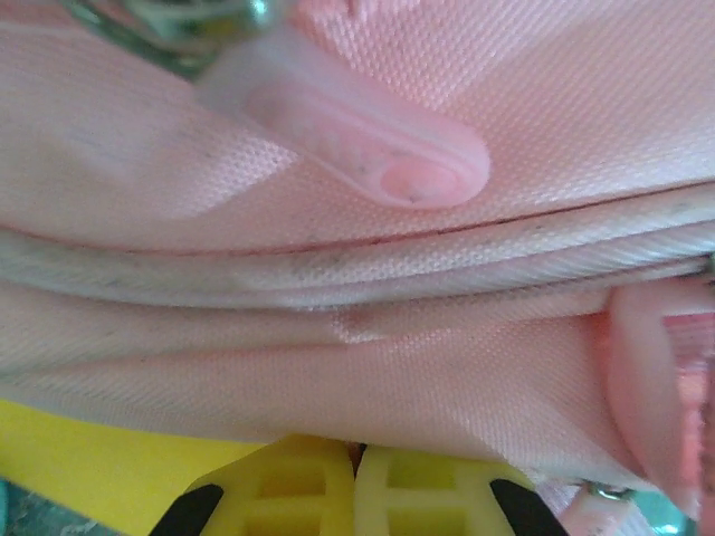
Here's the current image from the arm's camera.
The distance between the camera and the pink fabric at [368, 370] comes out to 0.067 metres.
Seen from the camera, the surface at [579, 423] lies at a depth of 0.068 metres.
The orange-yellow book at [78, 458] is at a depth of 0.109 metres.
